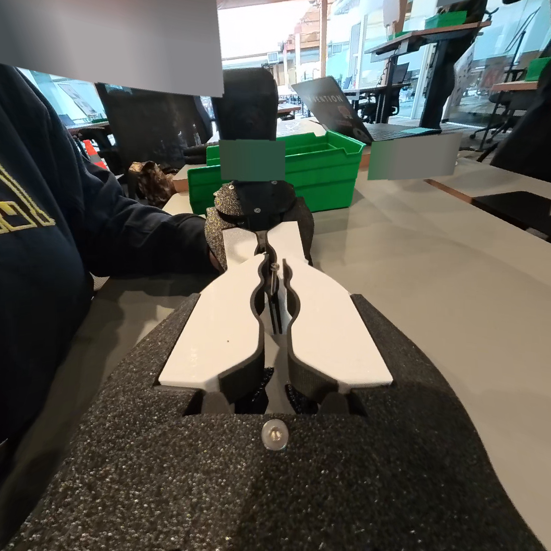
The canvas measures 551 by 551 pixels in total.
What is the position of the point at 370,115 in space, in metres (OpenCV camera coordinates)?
(1.644, -2.756, 3.982)

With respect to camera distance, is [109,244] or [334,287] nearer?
[334,287]

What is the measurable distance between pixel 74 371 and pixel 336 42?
7014mm

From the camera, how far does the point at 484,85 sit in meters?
3.96

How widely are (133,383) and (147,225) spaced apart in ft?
0.93

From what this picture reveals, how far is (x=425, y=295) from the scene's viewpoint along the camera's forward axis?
0.24 metres

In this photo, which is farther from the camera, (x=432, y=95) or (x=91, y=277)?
(x=432, y=95)

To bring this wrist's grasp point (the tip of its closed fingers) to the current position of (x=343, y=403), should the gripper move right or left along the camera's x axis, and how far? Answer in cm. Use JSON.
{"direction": "right", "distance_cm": 1.6}

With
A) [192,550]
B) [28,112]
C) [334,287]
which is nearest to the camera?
[192,550]

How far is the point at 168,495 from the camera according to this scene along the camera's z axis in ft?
0.13

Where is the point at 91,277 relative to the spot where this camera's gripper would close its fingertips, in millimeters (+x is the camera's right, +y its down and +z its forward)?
(-247, 13, 167)

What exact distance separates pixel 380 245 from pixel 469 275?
104 mm

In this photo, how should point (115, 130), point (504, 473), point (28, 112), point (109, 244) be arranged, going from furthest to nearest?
point (115, 130) > point (109, 244) > point (28, 112) > point (504, 473)

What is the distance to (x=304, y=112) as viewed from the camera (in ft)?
15.94

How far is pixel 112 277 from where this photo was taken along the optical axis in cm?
33.1

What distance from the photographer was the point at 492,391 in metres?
0.17

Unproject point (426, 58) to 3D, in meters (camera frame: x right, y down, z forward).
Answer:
(2.554, -3.660, 3.908)

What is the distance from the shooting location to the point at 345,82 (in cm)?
478.9

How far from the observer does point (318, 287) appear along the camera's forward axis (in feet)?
0.32

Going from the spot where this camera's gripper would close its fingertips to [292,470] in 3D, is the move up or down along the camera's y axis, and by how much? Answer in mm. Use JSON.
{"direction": "down", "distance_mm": 47}

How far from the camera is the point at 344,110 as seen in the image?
25.46 inches

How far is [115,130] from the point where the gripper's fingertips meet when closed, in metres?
1.54

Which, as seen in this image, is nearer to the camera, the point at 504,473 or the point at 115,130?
the point at 504,473

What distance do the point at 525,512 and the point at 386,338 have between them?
144mm

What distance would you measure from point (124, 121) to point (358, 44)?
552.2cm

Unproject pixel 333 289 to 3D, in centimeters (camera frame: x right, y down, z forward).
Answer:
(2.5, 0.6, 9.8)

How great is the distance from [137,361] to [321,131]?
47.48 inches
